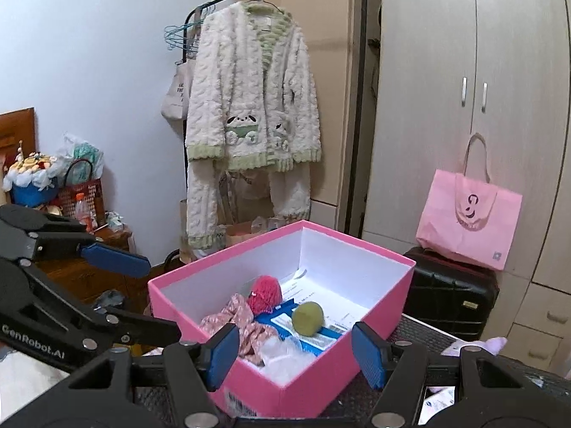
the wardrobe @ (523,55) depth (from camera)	26.1 in.
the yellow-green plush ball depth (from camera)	15.8 in.
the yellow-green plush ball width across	1.6 in.
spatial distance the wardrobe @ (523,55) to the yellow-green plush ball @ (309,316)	42.3 in.
